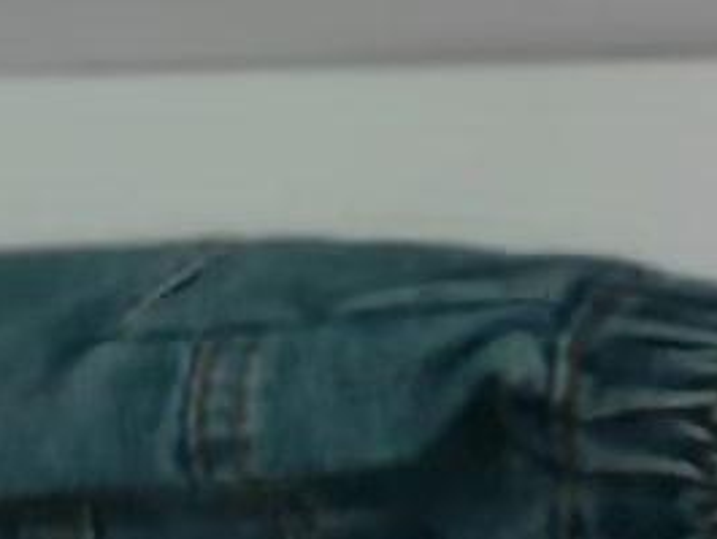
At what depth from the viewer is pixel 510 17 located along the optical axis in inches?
14.42

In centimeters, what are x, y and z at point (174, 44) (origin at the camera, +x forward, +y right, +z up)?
(39.8, -4.5, 5.5)

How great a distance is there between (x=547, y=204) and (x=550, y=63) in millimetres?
50

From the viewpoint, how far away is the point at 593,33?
36.5 centimetres

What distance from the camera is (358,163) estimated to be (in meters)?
0.359

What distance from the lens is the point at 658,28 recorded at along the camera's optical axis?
359mm

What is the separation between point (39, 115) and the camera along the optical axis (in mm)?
403

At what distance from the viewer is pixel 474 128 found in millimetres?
358

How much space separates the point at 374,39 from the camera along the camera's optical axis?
0.380 meters

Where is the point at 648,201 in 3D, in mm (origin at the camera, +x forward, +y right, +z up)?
(330, 57, 14)

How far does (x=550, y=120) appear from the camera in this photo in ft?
1.158

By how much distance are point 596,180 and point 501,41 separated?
5.1 cm

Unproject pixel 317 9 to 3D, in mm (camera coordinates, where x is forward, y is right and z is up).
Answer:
(377, -9, 60)

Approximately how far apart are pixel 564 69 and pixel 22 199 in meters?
0.129

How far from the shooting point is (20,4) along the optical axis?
400mm
